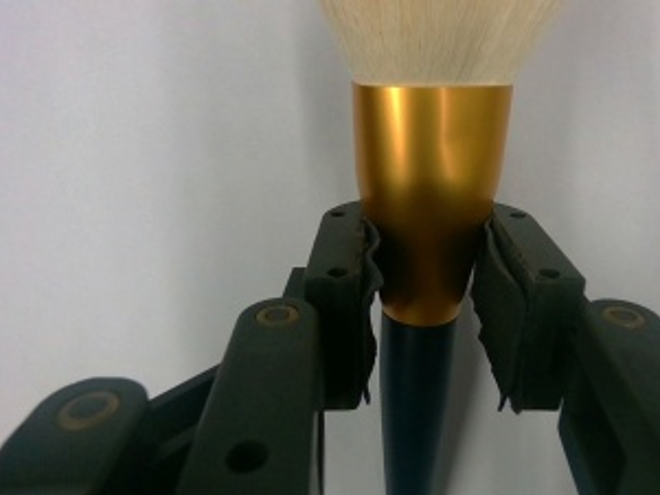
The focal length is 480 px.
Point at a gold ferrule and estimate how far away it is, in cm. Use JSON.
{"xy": [428, 130], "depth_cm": 7.8}
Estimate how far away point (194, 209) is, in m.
0.141
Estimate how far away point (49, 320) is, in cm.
15.6
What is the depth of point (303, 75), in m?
0.130
